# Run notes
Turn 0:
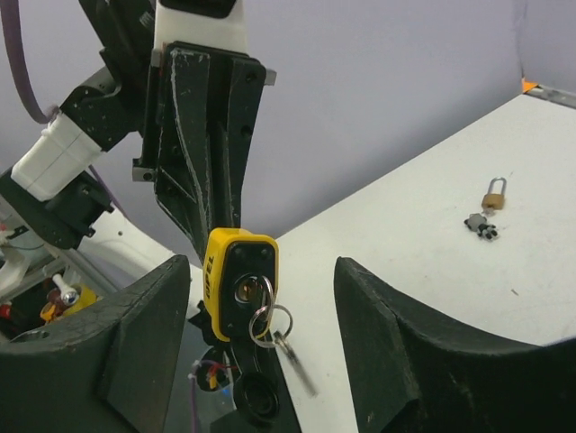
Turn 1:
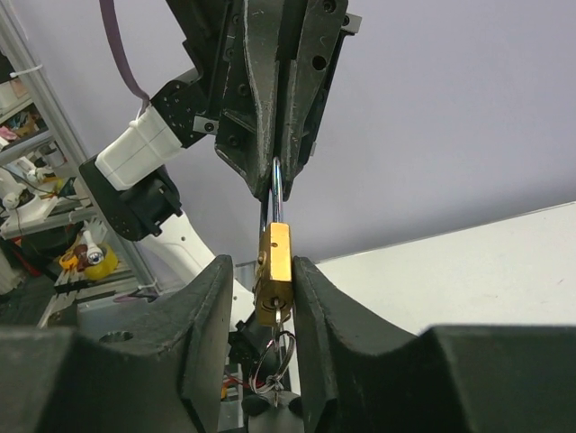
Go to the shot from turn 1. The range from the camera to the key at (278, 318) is 5.3 inches.
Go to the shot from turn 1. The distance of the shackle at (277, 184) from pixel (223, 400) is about 23.5 inches.
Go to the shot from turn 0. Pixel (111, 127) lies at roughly 13.4 inches from the camera.
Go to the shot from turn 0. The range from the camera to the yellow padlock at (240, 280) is 6.8 inches.
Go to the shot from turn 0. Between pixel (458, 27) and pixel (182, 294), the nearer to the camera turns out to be pixel (182, 294).
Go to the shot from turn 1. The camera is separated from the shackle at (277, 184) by 6.9 inches.
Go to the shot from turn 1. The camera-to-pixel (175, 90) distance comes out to 13.4 inches.
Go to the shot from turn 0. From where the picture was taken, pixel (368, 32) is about 29.6 inches away.
